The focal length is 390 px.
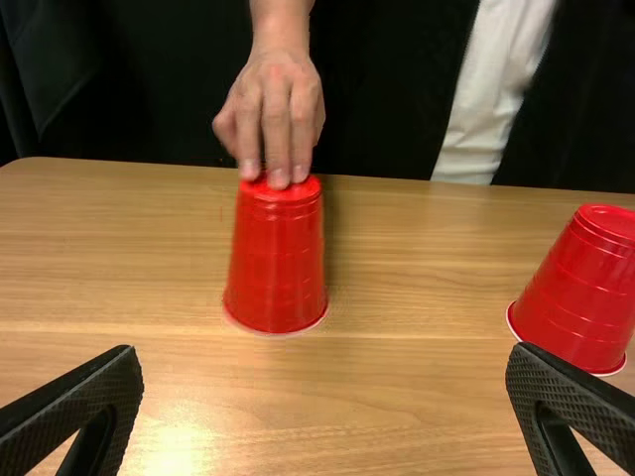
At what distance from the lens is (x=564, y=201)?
2.033ft

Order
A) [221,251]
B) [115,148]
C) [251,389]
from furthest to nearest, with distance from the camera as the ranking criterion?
1. [115,148]
2. [221,251]
3. [251,389]

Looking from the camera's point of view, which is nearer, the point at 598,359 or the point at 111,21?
the point at 598,359

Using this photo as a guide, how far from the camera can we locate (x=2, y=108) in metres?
0.57

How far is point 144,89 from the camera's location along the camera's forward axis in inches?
22.88

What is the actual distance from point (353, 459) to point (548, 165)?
627 millimetres

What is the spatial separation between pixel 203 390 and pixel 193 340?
48 mm

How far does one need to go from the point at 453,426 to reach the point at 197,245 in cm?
29.6

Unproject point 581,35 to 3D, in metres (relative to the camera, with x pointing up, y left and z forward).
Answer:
(0.298, -0.386, 0.569)

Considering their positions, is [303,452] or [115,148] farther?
[115,148]

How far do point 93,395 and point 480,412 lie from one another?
26.9 centimetres

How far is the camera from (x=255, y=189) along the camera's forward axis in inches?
10.76

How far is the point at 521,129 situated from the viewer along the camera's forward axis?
63.3cm

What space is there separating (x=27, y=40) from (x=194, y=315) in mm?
518

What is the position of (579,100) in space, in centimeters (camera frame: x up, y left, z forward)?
(21.7, -41.4, 61.4)

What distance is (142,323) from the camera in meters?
0.31

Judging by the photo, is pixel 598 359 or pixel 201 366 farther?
pixel 598 359

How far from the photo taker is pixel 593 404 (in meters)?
0.06

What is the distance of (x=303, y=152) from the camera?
0.28 meters

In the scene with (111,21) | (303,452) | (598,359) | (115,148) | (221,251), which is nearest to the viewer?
(303,452)

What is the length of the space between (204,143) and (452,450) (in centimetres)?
54.7

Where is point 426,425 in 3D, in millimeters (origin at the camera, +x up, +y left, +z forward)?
(-126, -70, 255)

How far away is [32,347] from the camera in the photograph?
11.04 inches
